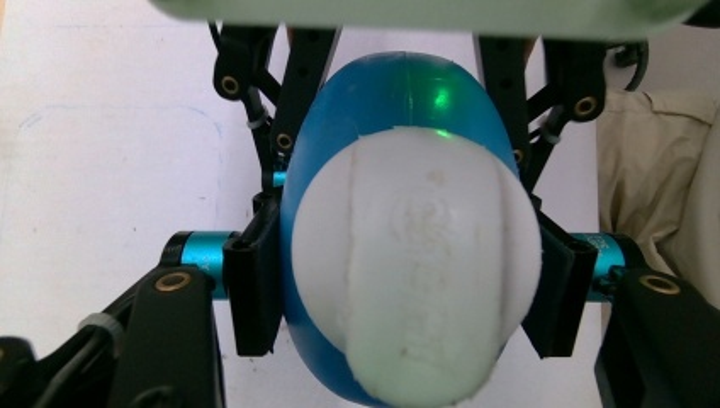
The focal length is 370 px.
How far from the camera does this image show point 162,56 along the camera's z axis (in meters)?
0.310

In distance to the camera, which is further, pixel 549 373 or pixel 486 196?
pixel 549 373

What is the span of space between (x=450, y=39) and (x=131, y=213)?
297 mm

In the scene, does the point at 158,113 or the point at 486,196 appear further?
the point at 158,113

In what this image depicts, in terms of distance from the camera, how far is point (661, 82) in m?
0.911

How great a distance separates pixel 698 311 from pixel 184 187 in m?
0.311

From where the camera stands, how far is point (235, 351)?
0.927 ft

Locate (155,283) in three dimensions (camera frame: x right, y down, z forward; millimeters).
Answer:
(-39, 15, 71)

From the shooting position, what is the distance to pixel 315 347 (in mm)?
85

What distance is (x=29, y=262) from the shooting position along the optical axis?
0.971ft

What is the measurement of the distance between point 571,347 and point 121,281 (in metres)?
0.318

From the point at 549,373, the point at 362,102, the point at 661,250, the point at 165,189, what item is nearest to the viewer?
the point at 362,102

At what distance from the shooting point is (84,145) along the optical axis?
30.5 cm

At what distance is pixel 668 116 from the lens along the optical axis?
0.397 metres

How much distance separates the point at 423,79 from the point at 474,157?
0.095 feet

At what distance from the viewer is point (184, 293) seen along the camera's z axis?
6.7 centimetres

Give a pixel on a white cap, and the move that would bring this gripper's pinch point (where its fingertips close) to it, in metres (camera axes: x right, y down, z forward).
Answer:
(416, 272), offset (-0.001, 0.003, -0.058)

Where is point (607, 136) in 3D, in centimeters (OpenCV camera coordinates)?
(27.1, -7.4, 40.1)
